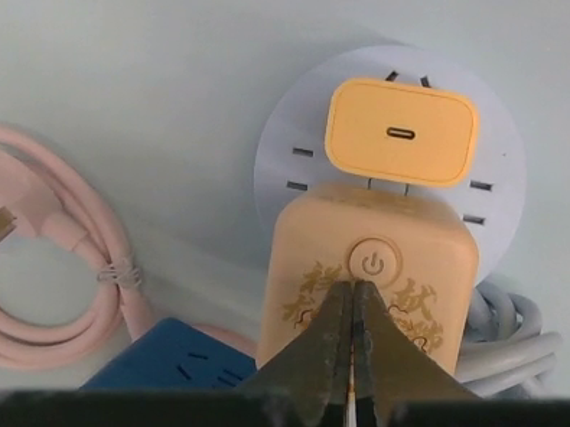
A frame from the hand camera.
1. Were the blue block at (175, 367) swapped with the small orange charger at (404, 130), would the blue block at (175, 367) move toward the left side of the frame?
no
2. The round socket hub at (498, 124) never gets reached by a sideways scan starting at the image centre if the scan goes which way, left or right?
left
3. From the viewpoint of someone looking back toward the camera, is the blue block at (175, 367) left of the round socket hub at (498, 124)?
no
4. Someone facing the camera is told to glance toward the small orange charger at (404, 130). With 12 o'clock straight ahead, should they glance nearer 9 o'clock or 3 o'clock?
9 o'clock
5. Trimming the image from the top edge downward, which of the blue block at (175, 367) or the large orange plug at (371, 257) stays visible longer?
the blue block
6. Which way, left or right, should you tell someone standing in front of the camera and facing it to turn so the large orange plug at (371, 257) is straight ahead?
left
